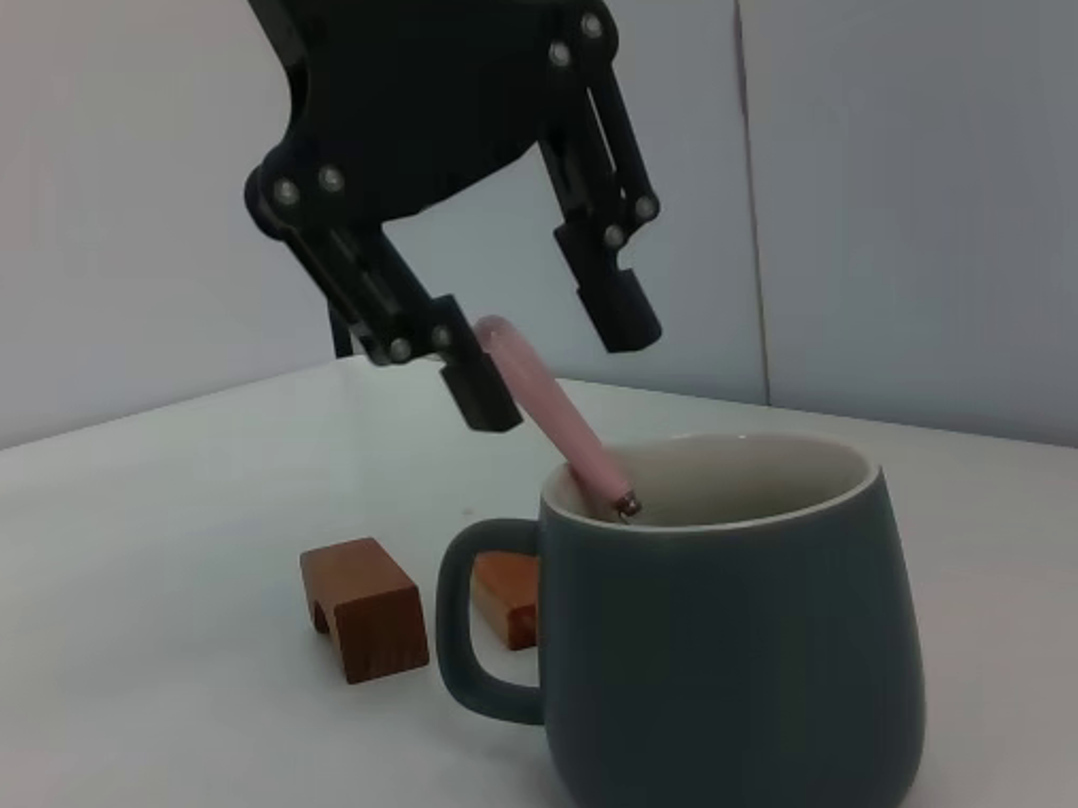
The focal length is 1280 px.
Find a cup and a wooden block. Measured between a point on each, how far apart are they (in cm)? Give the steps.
Cup: at (730, 711), depth: about 28.6 cm
Wooden block: at (362, 596), depth: about 42.8 cm
Offset in the image plane: about 8.7 cm
Depth offset = 42.8 - 28.6 = 14.2 cm
Distance = sqrt(offset in the image plane^2 + depth offset^2) = sqrt(8.7^2 + 14.2^2) = 16.7 cm
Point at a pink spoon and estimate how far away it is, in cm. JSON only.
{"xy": [532, 383], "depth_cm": 32.2}
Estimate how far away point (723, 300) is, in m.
0.717
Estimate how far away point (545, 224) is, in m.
0.815
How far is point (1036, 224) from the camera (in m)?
0.564
